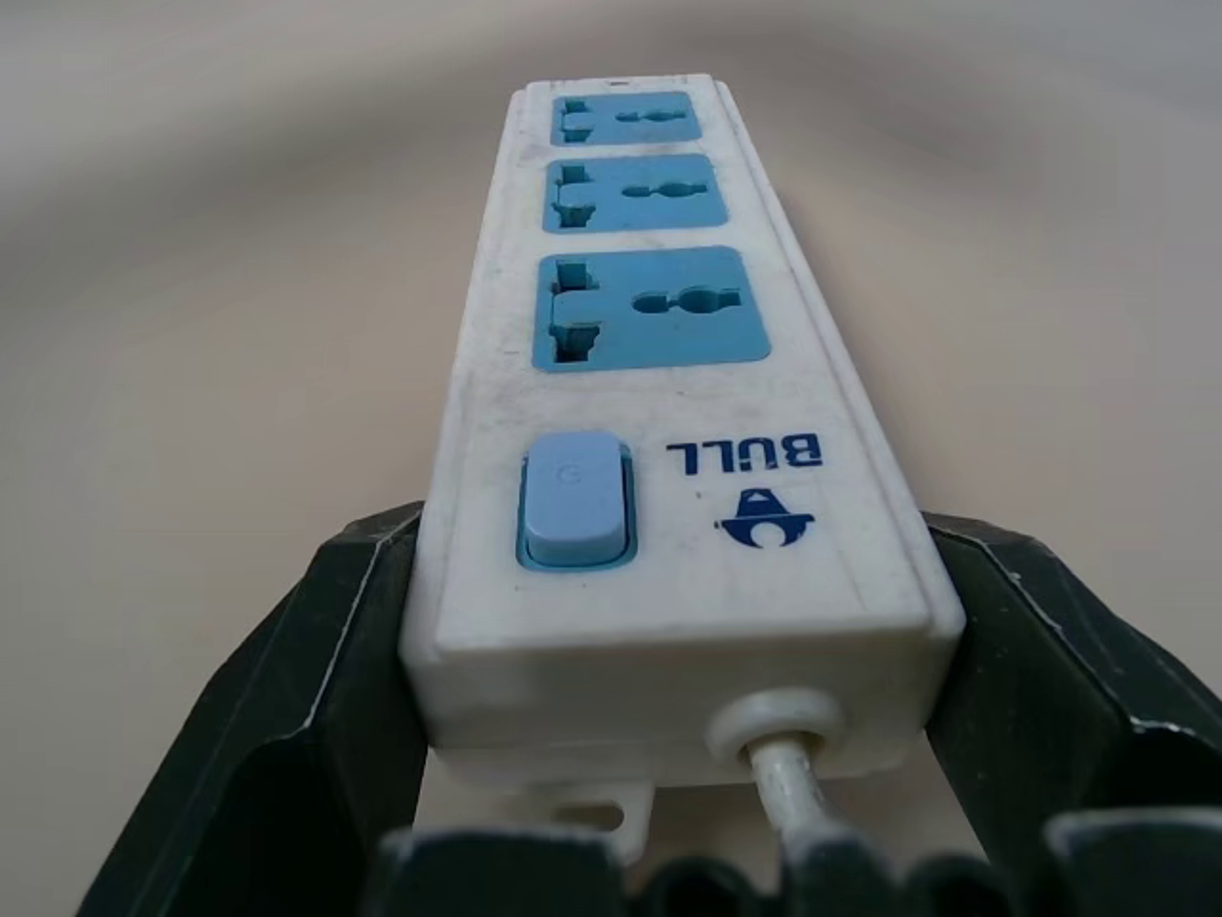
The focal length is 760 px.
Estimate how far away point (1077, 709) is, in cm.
6.1
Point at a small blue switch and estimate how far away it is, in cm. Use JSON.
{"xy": [575, 501], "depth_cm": 7.9}
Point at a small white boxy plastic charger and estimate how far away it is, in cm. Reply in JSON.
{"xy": [680, 583], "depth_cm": 7.5}
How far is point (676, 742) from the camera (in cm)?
8.1
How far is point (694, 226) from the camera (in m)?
0.135
